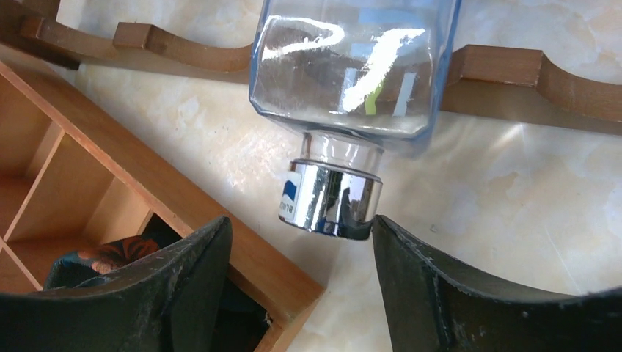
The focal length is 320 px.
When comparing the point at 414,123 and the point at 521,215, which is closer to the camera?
the point at 414,123

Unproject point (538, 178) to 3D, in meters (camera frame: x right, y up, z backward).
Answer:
(0.106, 0.000, -0.147)

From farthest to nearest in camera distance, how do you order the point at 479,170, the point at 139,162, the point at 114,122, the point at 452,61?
the point at 114,122
the point at 139,162
the point at 479,170
the point at 452,61

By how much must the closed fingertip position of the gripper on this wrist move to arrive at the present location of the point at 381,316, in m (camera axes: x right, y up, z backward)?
(0.040, -0.052, -0.016)

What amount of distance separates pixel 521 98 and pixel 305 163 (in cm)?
9.3

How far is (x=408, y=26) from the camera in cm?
8.6

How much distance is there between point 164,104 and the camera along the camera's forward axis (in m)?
0.223

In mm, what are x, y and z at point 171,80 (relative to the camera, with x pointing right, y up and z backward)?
(-99, 69, -222)

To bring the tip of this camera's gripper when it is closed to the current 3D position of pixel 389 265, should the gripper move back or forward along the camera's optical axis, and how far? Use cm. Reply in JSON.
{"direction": "back", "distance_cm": 3.0}

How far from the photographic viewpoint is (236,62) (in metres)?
0.182

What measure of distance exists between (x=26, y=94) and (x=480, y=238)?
276 millimetres

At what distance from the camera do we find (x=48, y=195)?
19.5 centimetres

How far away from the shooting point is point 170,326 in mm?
80

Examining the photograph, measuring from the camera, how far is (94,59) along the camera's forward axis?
0.223 metres

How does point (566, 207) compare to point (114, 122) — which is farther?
point (114, 122)

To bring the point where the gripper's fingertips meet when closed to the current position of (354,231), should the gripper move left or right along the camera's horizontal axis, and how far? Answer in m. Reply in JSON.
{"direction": "right", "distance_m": 0.018}

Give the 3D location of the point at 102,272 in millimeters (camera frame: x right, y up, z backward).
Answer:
(-78, -35, -117)

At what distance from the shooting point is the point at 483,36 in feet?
0.523

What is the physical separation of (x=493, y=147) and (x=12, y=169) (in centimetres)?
33.7

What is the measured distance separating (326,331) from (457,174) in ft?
0.358

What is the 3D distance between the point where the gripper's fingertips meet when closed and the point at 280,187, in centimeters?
4.5

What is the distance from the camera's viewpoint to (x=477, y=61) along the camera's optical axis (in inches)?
4.78

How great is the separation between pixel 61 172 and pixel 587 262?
0.284 m

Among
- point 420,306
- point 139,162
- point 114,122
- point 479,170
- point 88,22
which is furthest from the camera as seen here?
point 88,22

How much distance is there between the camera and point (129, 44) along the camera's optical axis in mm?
179

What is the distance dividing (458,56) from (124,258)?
155 mm

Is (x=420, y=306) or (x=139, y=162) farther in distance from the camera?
(x=139, y=162)
